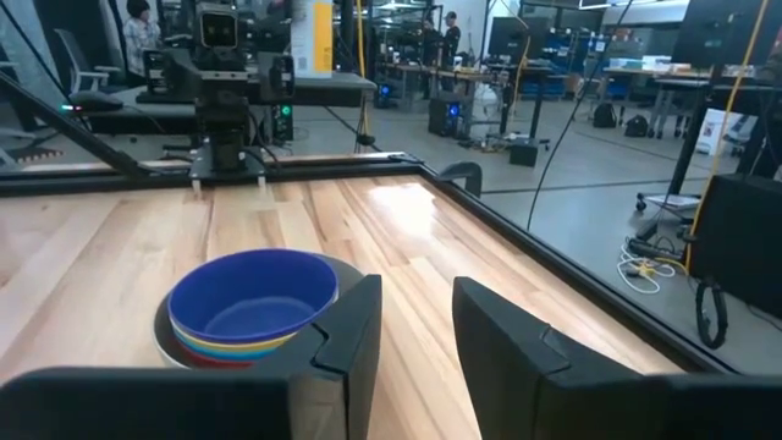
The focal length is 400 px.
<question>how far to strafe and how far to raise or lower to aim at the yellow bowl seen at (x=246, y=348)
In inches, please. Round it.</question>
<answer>left: 4 in / down: 4 in</answer>
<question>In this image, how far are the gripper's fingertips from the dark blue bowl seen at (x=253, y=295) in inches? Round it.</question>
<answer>11 in</answer>
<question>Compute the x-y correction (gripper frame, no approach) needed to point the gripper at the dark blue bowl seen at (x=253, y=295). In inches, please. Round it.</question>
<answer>left: 5 in / down: 5 in</answer>
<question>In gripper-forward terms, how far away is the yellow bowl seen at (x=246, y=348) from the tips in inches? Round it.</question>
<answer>4 in</answer>
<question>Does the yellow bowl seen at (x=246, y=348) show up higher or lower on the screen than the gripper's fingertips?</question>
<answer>lower</answer>
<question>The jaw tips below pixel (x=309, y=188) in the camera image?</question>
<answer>yes</answer>
